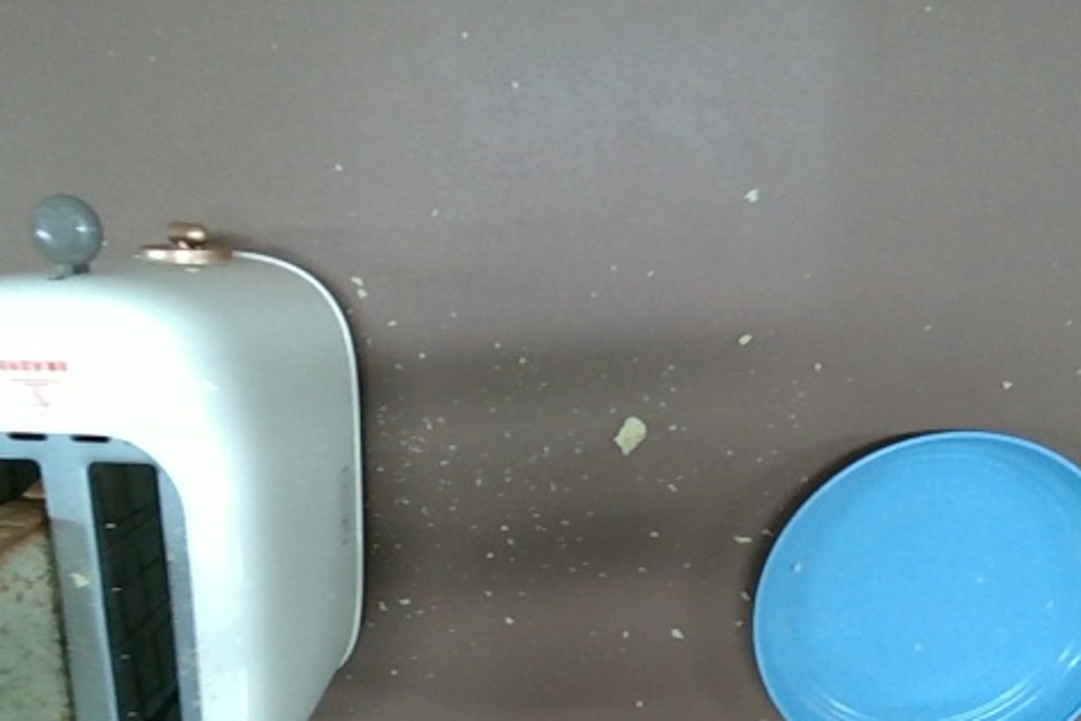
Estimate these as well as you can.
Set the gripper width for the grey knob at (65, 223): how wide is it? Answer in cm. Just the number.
2.3
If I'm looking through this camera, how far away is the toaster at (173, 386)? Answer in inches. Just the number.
11.7
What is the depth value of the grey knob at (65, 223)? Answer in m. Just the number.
0.300
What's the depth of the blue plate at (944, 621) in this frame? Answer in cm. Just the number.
48.4
